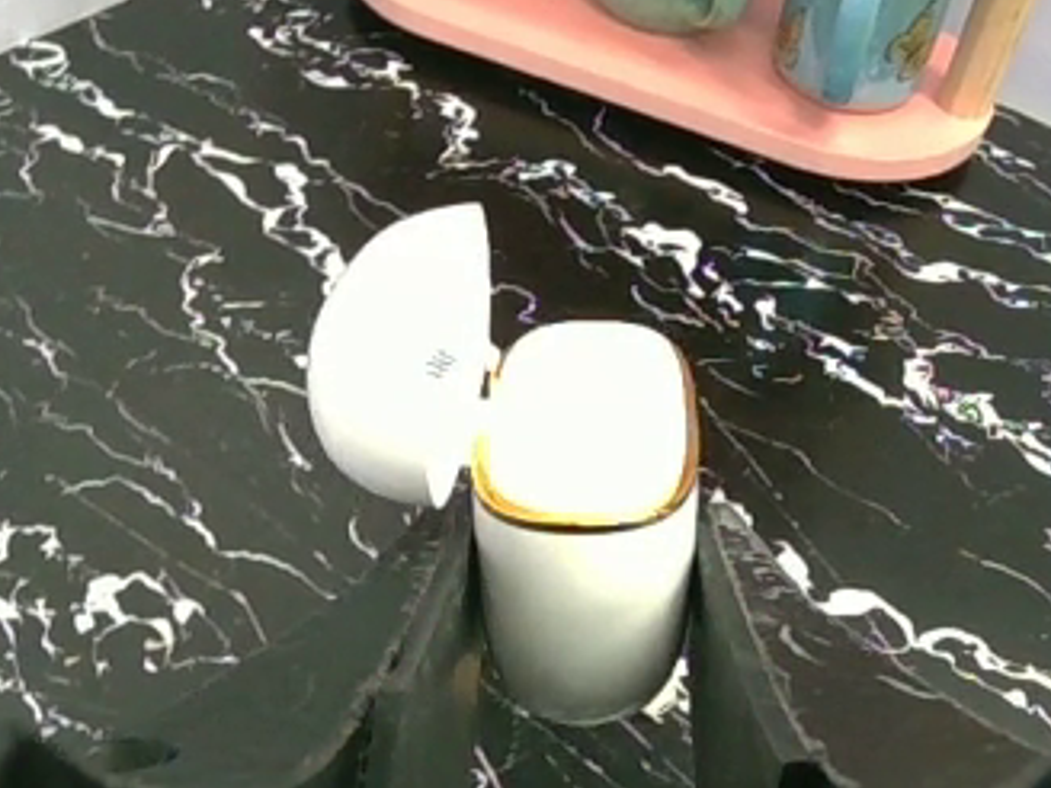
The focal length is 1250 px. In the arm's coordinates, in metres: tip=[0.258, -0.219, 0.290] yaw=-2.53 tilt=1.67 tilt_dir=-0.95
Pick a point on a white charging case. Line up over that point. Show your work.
White charging case: pixel (575, 437)
Spot straight below the gripper: (581, 532)
Gap right in the picture: about -0.003 m
Gap up in the picture: about -0.010 m (as if seen from straight overhead; perspective puts the point's pixel above the landing spot)
Picture right, in the arm's axes = (cos(yaw), sin(yaw)) = (cos(-2.53), sin(-2.53)) = (-0.819, -0.574)
Picture up, in the arm's axes = (-sin(yaw), cos(yaw)) = (0.574, -0.819)
Move = gap right * picture right + gap up * picture up = -0.003 * (-0.819, -0.574) + (-0.010) * (0.574, -0.819) = (-0.003, 0.010) m
Goal = tip + move = (0.258, -0.219) + (-0.003, 0.010) = (0.255, -0.209) m
Distance to move = sqrt((-0.003)^2 + 0.010^2) = 0.010 m
Already lined up (within 0.02 m)? 0.010 < 0.02, so yes
